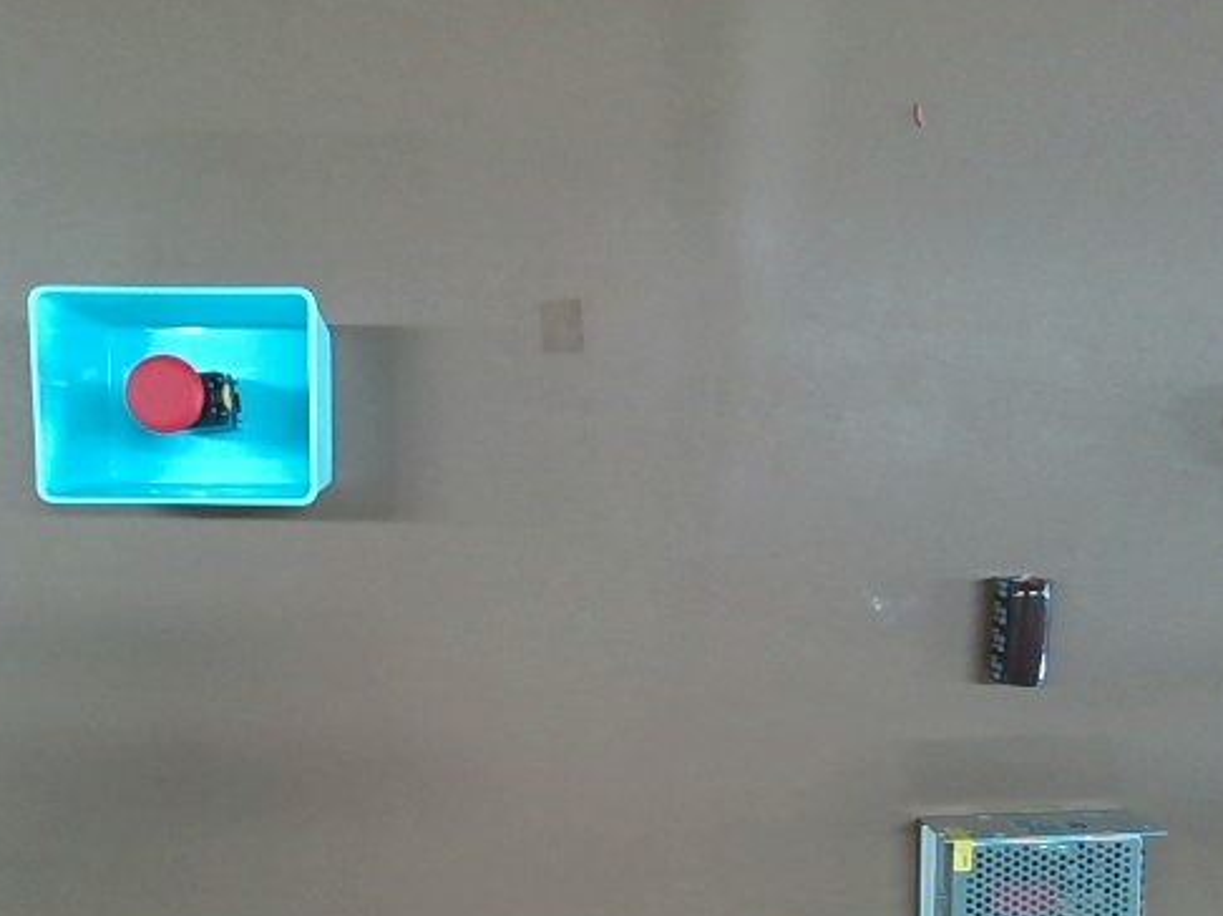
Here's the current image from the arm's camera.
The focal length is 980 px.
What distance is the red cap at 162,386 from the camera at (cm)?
Roughly 48.1 cm from the viewpoint.
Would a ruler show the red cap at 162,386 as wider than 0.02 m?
yes
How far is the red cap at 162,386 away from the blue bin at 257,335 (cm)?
It's about 8.9 cm.
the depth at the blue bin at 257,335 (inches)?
21.8 in, roughly.
